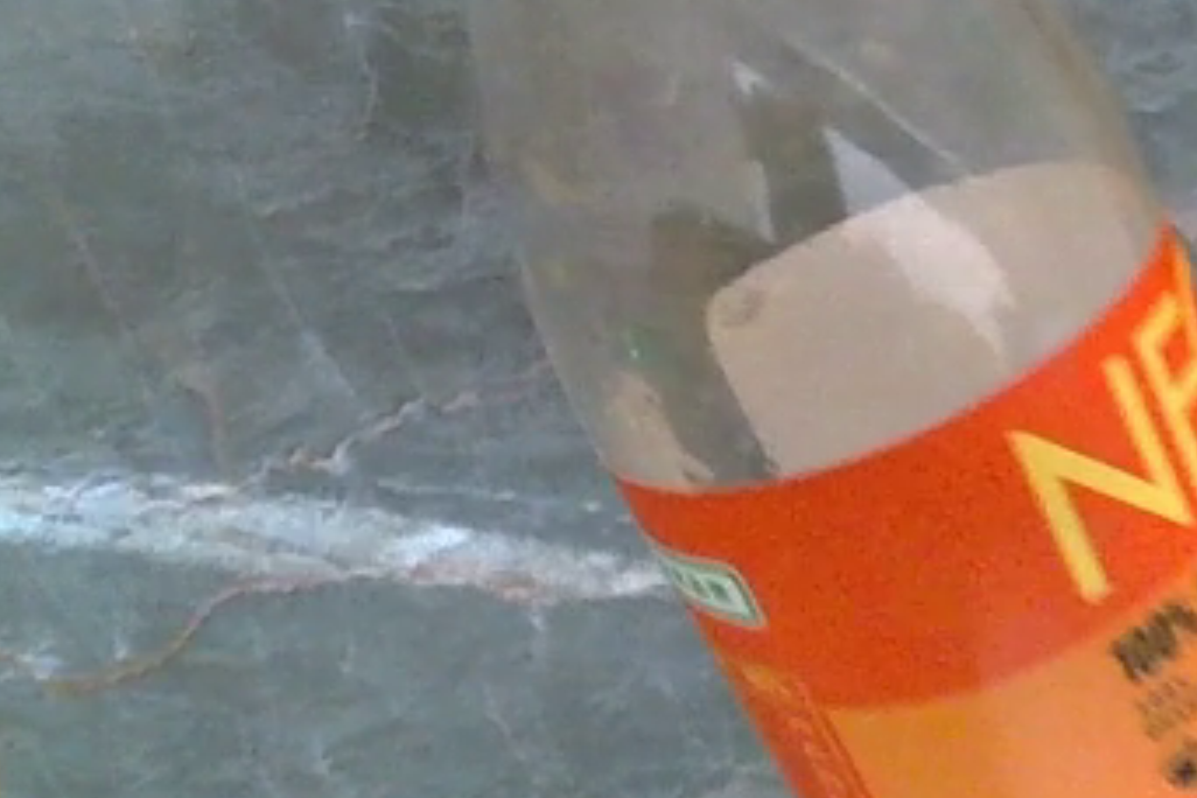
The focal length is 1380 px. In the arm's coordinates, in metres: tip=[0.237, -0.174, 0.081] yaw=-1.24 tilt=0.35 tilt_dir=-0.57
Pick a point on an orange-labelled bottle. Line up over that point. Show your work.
Orange-labelled bottle: at (939, 551)
Spot straight below the gripper: (498, 405)
Gap right in the image: about 0.025 m
Gap up in the image: about 0.006 m, ignoring height (the point only appears below the landing spot because of the viewpoint)
Image right, in the arm's axes = (cos(yaw), sin(yaw)) = (cos(-1.24), sin(-1.24)) = (0.325, -0.946)
Image up, in the arm's axes = (-sin(yaw), cos(yaw)) = (0.946, 0.325)
Move = gap right * image right + gap up * image up = 0.025 * (0.325, -0.946) + 0.006 * (0.946, 0.325) = (0.014, -0.022) m
Goal = tip + move = (0.237, -0.174) + (0.014, -0.022) = (0.251, -0.196) m
Length of the move = sqrt(0.014^2 + (-0.022)^2) = 0.026 m
Lined up before the move (within 0.02 m)? 0.026 >= 0.02, so no
